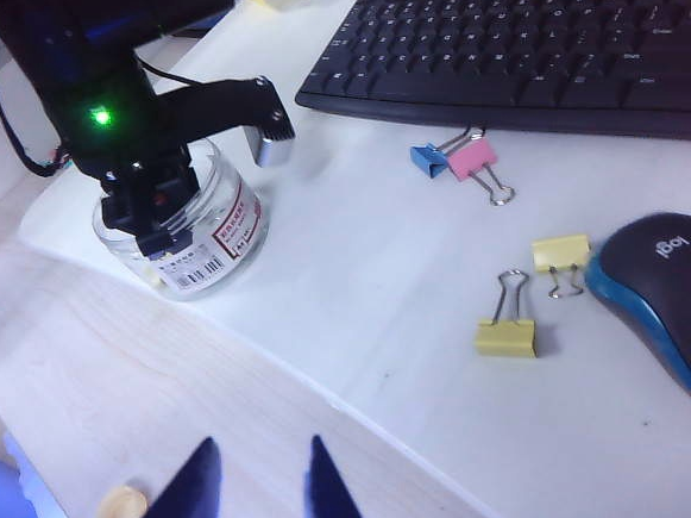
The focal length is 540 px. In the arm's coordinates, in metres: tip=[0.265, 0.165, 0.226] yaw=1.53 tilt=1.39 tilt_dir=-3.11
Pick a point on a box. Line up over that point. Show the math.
Box: pixel (209, 229)
Spot straight below the gripper: below the image
Gap right in the image ≈ -0.111 m
Gap up in the image ≈ 0.205 m
Image right, in the arm's axes = (cos(yaw), sin(yaw)) = (cos(1.53), sin(1.53)) = (0.041, 0.999)
Image up, in the arm's axes = (-sin(yaw), cos(yaw)) = (-0.999, 0.041)
Move = gap right * image right + gap up * image up = -0.111 * (0.041, 0.999) + 0.205 * (-0.999, 0.041) = (-0.209, -0.102) m
New position = tip + move = (0.265, 0.165) + (-0.209, -0.102) = (0.056, 0.063) m
Distance to move = sqrt((-0.209)^2 + (-0.102)^2) = 0.233 m
Lined up before the move (within 0.02 m)? 0.233 >= 0.02, so no
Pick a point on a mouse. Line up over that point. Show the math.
Mouse: pixel (649, 284)
Spot straight below the gripper: below the image
Gap right in the image ≈ 0.099 m
Gap up in the image ≈ 0.099 m
Image right, in the arm's axes = (cos(yaw), sin(yaw)) = (cos(1.53), sin(1.53)) = (0.041, 0.999)
Image up, in the arm's axes = (-sin(yaw), cos(yaw)) = (-0.999, 0.041)
Move = gap right * image right + gap up * image up = 0.099 * (0.041, 0.999) + 0.099 * (-0.999, 0.041) = (-0.095, 0.103) m
New position = tip + move = (0.265, 0.165) + (-0.095, 0.103) = (0.170, 0.268) m
Distance to move = sqrt((-0.095)^2 + 0.103^2) = 0.140 m
Lined up before the move (within 0.02 m)? 0.140 >= 0.02, so no
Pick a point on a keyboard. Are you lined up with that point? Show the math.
Keyboard: pixel (525, 38)
Spot straight below the gripper: below the image
Gap right in the image ≈ 0.105 m
Gap up in the image ≈ 0.302 m
Image right, in the arm's axes = (cos(yaw), sin(yaw)) = (cos(1.53), sin(1.53)) = (0.041, 0.999)
Image up, in the arm's axes = (-sin(yaw), cos(yaw)) = (-0.999, 0.041)
Move = gap right * image right + gap up * image up = 0.105 * (0.041, 0.999) + 0.302 * (-0.999, 0.041) = (-0.297, 0.117) m
New position = tip + move = (0.265, 0.165) + (-0.297, 0.117) = (-0.032, 0.282) m
Distance to move = sqrt((-0.297)^2 + 0.117^2) = 0.319 m
Lined up (within 0.02 m)? 0.319 >= 0.02, so no
